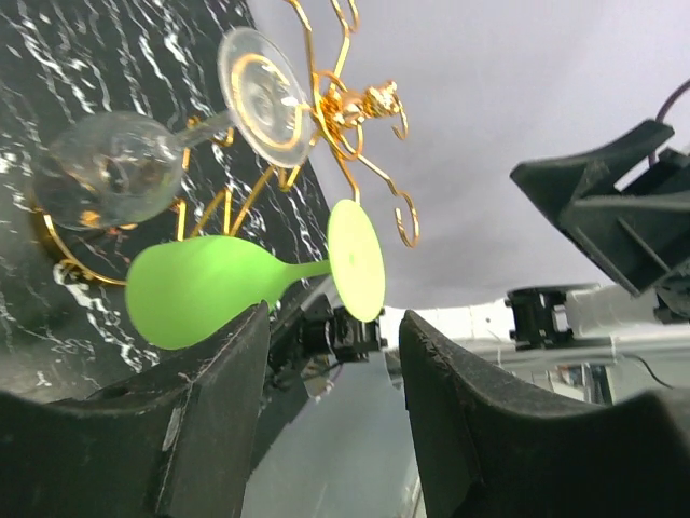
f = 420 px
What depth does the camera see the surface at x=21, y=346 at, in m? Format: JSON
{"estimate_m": 0.359}
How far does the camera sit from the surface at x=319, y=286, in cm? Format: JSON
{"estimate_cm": 78.9}
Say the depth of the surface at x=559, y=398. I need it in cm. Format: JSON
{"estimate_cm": 7.1}
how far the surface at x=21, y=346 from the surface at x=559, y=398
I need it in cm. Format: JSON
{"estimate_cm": 42.6}
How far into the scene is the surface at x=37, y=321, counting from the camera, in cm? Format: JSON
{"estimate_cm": 37.4}
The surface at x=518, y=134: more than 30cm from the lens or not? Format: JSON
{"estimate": true}
